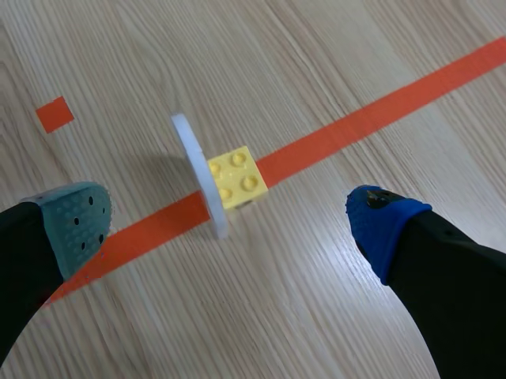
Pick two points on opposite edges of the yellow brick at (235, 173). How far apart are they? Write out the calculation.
True span ≈ 3.3 cm
Opposite edges: (228, 152), (246, 201)
Span in pixels = √((246 - 228)² + (201 - 152)²) = 52 px
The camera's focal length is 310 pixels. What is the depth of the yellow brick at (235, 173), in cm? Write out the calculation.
Depth = focal length · true span / span in pixels = 310 · 3.3 / 52 = 19.7 cm
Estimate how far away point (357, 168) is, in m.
0.219
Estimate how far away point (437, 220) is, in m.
0.083
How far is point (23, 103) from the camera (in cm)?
21.4
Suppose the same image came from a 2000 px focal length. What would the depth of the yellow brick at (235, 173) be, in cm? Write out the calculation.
Depth = focal length · true span / span in pixels = 2000 · 3.3 / 52 = 126.9 cm
